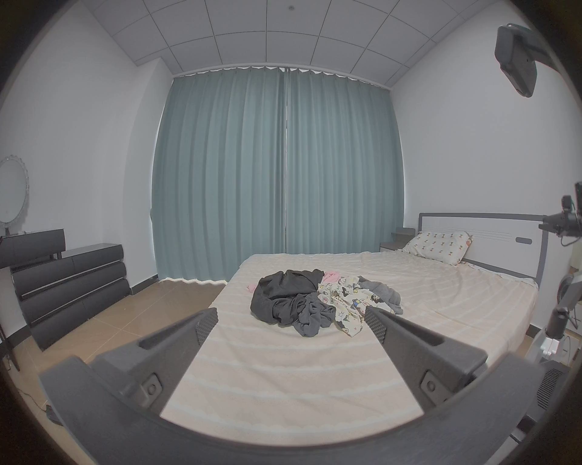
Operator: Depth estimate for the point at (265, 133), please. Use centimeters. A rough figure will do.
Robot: 161 centimeters
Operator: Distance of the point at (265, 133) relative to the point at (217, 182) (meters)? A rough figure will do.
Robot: 0.78 meters
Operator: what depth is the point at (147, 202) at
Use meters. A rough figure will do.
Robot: 1.45 meters
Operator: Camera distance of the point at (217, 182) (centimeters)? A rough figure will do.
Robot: 161 centimeters
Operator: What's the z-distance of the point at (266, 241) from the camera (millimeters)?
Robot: 1733 millimeters
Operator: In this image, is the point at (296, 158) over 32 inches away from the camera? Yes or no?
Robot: yes
